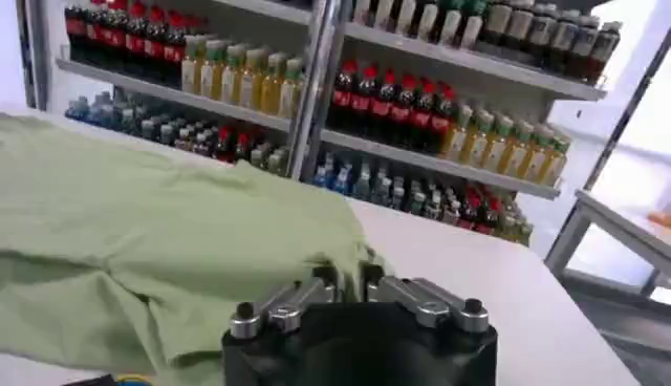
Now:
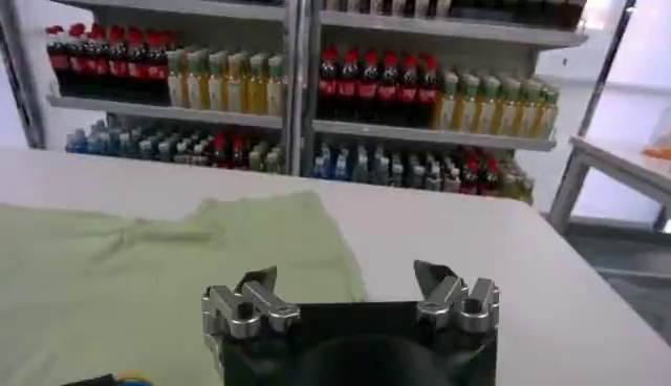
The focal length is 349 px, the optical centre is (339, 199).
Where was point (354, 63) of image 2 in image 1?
[372, 79]
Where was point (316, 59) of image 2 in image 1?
[334, 68]
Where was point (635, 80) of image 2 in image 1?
[647, 145]
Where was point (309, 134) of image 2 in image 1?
[316, 142]
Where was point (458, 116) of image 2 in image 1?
[467, 150]
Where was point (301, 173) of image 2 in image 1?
[301, 179]
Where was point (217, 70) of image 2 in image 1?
[234, 62]
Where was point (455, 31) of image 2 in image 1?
[477, 65]
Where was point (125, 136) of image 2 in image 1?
[128, 112]
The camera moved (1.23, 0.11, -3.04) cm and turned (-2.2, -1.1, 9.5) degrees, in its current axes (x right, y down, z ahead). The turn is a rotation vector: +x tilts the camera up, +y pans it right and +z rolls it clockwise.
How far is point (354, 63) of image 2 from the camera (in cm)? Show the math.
Match in image 1: (372, 79)
Lens distortion: small
Corrected for the turn = (372, 79) rotated by (2.2, 1.1, -9.5) degrees = (358, 59)
Disparity in x = 358 − 354 = 4 px, too small to triangulate
Depth by eye ≈ 120.9 cm
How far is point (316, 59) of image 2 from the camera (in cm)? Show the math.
Match in image 1: (334, 68)
Lens distortion: small
Corrected for the turn = (334, 68) rotated by (2.2, 1.1, -9.5) degrees = (318, 55)
Disparity in y = 55 − 59 = -4 px, too small to triangulate
Depth by eye ≈ 118.7 cm
